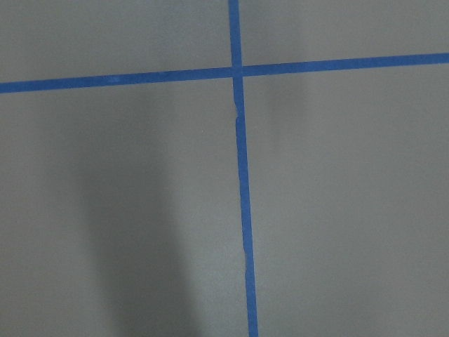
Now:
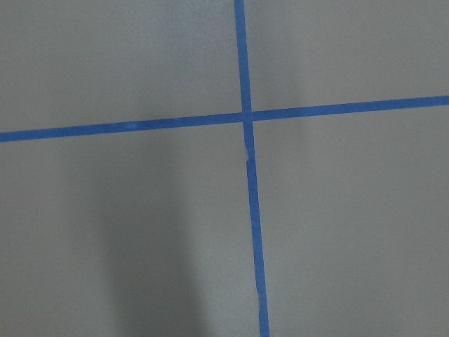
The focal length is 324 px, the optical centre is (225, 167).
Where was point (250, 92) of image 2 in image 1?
[240, 45]
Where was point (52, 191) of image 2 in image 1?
[32, 148]
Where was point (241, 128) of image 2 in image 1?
[230, 83]
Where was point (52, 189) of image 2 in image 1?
[31, 145]
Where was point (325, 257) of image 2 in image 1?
[314, 218]
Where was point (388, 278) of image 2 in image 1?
[375, 239]
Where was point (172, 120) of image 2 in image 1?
[157, 74]
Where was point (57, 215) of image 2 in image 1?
[37, 173]
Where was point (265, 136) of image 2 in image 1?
[255, 93]
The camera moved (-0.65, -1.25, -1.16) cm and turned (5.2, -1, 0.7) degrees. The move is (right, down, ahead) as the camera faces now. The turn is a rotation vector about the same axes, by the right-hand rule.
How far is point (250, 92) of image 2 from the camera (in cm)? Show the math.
Same point in image 1: (240, 45)
Lens distortion: small
With the camera's turn undone = (240, 45) rotated by (-5.2, 1, -0.7) degrees = (244, 77)
Shift in y = 77 - 92 = -15 px
Pixels from centre = 77 - 167 = -90 px
Depth = (focal length × move down - pixels from centre × move ahead) / shift = (324 × (-1.25) - (-90) × (-1.16)) / (-15) = (-405 - 104.4) / (-15) = -509.4 / (-15) = 34.0 cm
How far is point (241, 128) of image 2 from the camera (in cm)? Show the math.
Same point in image 1: (230, 83)
Lens distortion: small
With the camera's turn undone = (230, 83) rotated by (-5.2, 1, -0.7) degrees = (235, 114)
Shift in y = 114 - 128 = -14 px
Pixels from centre = 114 - 167 = -53 px
Depth = (focal length × move down - pixels from centre × move ahead) / shift = (324 × (-1.25) - (-53) × (-1.16)) / (-14) = (-405 - 61.48) / (-14) = -466.48 / (-14) = 33.3 cm
